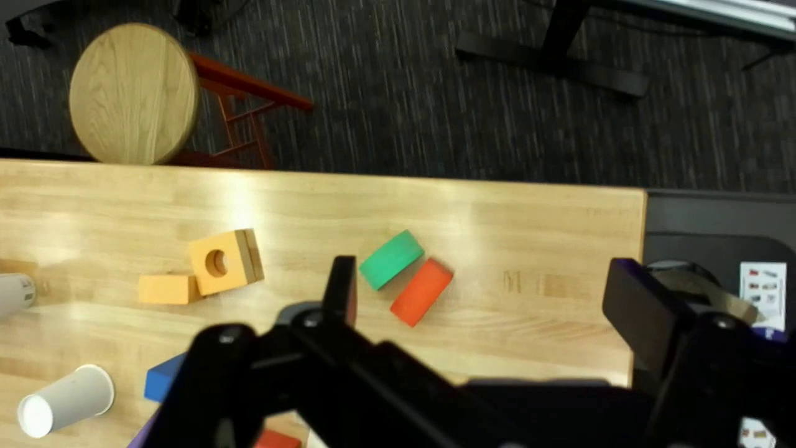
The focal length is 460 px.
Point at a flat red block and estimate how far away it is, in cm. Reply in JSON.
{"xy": [421, 292], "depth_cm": 53.6}
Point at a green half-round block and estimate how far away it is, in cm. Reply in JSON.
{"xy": [390, 260], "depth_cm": 54.3}
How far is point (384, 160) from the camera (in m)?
1.590
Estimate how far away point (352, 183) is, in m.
0.594
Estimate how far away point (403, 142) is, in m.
1.569
